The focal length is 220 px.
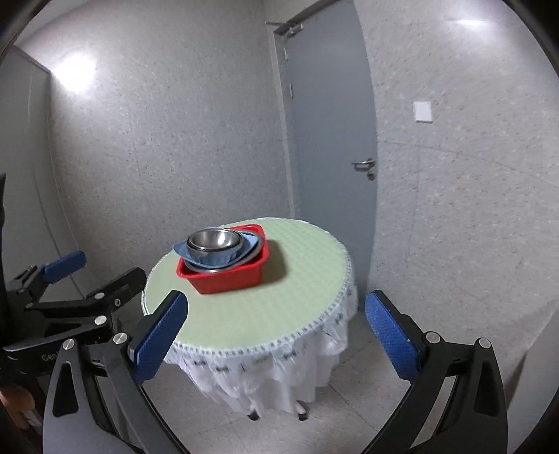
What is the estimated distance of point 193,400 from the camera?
887 millimetres

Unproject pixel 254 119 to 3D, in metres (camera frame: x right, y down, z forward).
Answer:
(-0.180, -0.857, 1.506)

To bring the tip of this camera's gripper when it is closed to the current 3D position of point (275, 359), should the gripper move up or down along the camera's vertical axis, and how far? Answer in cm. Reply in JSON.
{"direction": "down", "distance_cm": 19.7}

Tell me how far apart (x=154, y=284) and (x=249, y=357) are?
37.3cm

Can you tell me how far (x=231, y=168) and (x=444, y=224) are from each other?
1410 mm

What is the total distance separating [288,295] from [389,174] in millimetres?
809

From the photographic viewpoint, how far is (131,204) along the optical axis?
4.019ft

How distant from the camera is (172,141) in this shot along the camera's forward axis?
124.7 centimetres

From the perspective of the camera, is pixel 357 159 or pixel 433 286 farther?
pixel 357 159

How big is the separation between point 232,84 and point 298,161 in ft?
2.661

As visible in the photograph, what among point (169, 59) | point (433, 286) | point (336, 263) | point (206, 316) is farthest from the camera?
point (169, 59)

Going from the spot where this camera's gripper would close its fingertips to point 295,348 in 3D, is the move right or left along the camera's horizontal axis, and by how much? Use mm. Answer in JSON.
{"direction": "right", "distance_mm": 30}

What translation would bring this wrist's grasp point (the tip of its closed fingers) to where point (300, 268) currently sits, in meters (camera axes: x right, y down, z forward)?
(0.056, 0.060, 0.402)

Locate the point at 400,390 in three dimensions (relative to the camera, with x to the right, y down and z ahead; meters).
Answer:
(0.678, 0.888, 0.793)

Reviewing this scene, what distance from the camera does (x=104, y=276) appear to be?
3.948 ft

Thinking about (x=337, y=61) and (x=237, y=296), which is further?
(x=337, y=61)

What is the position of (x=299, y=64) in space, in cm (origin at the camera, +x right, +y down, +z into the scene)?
(15.4, -116.9, 119.0)

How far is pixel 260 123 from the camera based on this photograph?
5.066 ft

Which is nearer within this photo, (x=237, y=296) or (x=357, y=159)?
(x=237, y=296)

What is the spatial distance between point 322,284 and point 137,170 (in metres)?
1.354

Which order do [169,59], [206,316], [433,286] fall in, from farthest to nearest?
[169,59]
[433,286]
[206,316]

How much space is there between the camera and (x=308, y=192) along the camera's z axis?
5.484 ft

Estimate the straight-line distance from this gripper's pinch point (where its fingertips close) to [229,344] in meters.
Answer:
0.300

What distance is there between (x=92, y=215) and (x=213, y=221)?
0.942m

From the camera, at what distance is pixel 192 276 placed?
45.0 centimetres

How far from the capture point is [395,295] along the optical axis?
1093 millimetres

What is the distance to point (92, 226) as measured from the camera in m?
1.081
